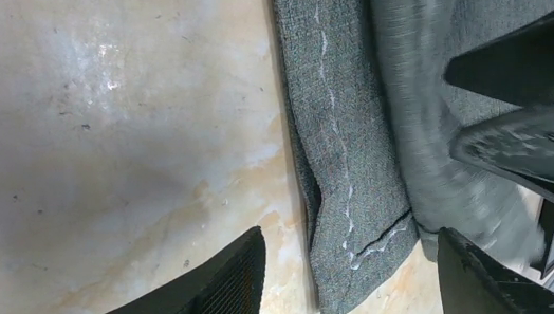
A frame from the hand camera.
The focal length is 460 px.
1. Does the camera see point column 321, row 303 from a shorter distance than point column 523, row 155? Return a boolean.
False
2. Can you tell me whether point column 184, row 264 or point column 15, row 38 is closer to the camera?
Point column 15, row 38
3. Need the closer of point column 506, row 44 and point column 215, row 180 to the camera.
Point column 215, row 180
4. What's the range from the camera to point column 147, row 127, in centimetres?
About 14.0 centimetres
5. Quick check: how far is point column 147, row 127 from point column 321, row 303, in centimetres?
About 12.2 centimetres
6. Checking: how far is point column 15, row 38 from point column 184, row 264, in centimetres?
About 8.2 centimetres
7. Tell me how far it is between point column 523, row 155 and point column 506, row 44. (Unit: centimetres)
About 6.3 centimetres
